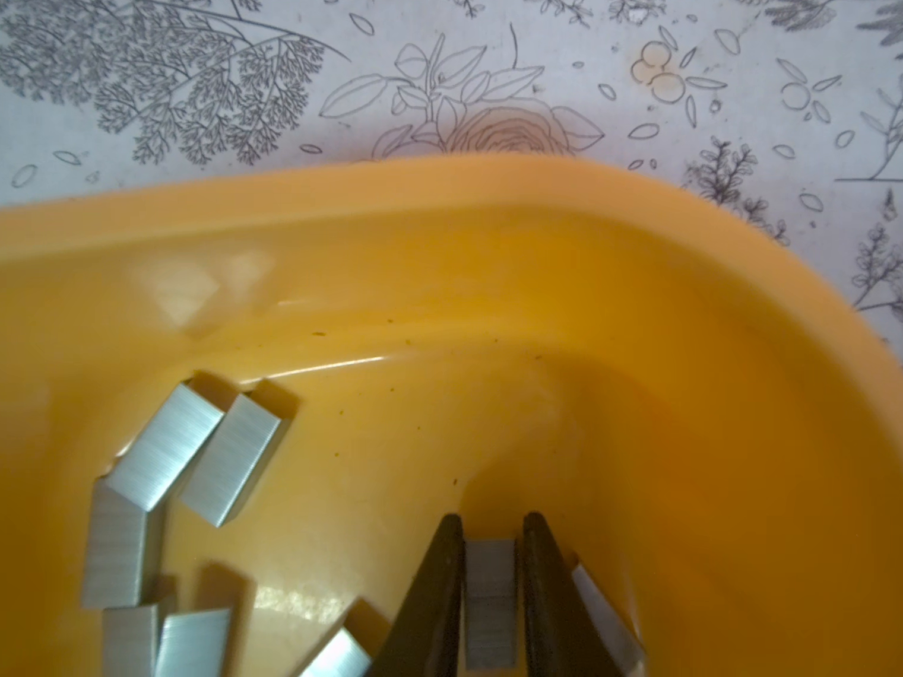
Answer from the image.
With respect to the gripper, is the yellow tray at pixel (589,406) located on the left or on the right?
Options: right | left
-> right
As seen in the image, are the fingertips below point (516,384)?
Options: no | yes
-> yes
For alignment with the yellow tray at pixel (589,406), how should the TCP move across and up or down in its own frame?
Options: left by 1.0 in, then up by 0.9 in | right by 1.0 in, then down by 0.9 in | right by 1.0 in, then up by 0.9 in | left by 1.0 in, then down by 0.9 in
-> right by 1.0 in, then up by 0.9 in
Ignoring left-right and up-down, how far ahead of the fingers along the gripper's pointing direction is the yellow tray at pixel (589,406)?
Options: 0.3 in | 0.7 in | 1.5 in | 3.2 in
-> 0.7 in
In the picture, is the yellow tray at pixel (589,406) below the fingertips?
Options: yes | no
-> no
